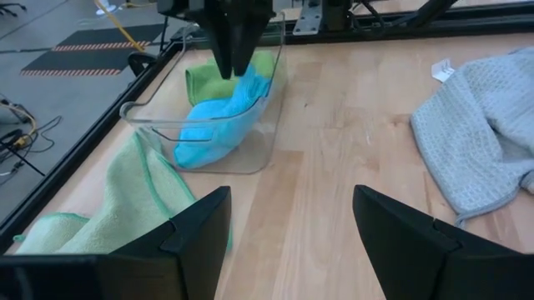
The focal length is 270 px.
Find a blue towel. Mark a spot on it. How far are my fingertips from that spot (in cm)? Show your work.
Where the fingertips would meet: at (294, 199), depth ~ 11.0 cm
Blue towel: at (206, 142), depth ~ 33.7 cm
Ahead = object depth - fingertip depth = 33.7 - 11.0 = 22.7 cm
Right of the fingertips ~ -8.8 cm
Down from the fingertips ~ -3.1 cm
Distance = sqrt(ahead**2 + right**2 + down**2) = sqrt(22.7**2 + (-8.8)**2 + (-3.1)**2) = 24.5 cm
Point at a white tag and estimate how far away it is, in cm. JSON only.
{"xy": [442, 70], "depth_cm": 40.5}
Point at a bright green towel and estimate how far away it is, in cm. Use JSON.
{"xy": [209, 87], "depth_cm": 42.4}
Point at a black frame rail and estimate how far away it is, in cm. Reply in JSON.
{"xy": [497, 19], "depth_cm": 44.0}
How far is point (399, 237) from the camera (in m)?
0.075
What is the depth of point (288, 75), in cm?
47.5
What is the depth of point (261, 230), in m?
0.291
